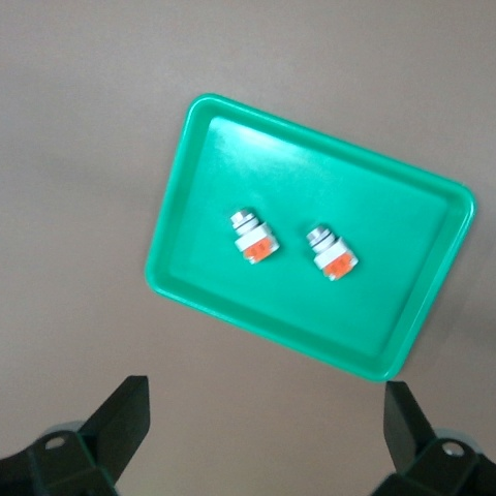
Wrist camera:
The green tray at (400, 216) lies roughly 344 mm from the fingertips.
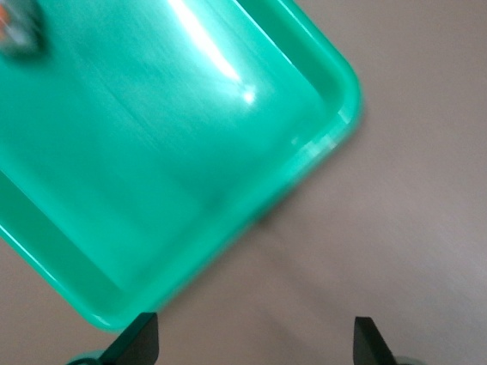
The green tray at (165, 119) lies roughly 159 mm from the fingertips.
